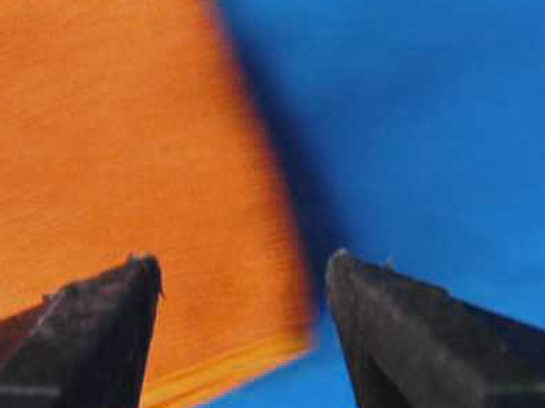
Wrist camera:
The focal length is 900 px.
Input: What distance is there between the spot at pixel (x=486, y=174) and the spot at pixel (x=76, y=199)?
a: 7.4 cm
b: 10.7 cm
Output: b
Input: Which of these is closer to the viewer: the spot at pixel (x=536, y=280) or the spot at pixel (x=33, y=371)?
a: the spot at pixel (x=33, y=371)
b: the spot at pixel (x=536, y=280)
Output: a
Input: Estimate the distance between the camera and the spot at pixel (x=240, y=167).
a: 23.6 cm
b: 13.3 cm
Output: a
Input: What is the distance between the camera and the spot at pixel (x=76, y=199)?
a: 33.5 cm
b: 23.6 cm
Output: b
